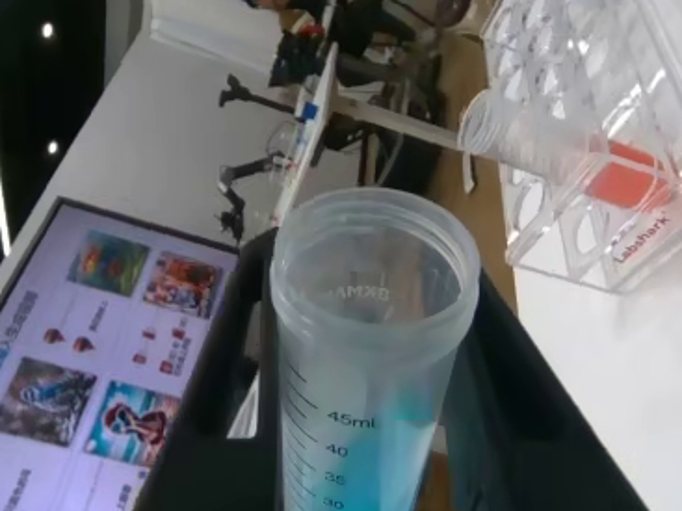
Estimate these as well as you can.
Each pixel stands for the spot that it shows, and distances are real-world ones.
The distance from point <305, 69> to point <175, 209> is 1.16m.
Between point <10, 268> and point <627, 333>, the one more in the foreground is point <627, 333>.
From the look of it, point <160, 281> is 3.21m from the camera.
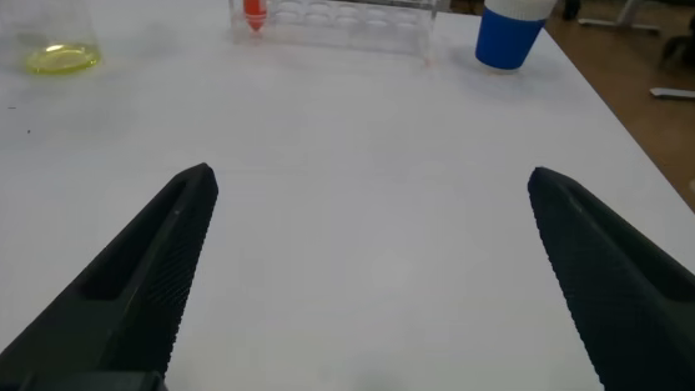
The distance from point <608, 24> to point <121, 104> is 3.15m.
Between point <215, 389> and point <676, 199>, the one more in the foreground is point <215, 389>.
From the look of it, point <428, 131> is 0.39m from the camera.
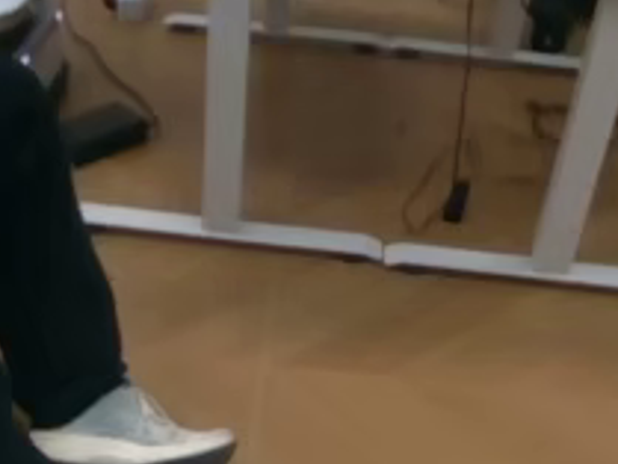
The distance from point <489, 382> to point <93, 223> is 0.76m.
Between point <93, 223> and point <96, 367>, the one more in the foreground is point <96, 367>.
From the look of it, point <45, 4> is 2.10m from the camera.
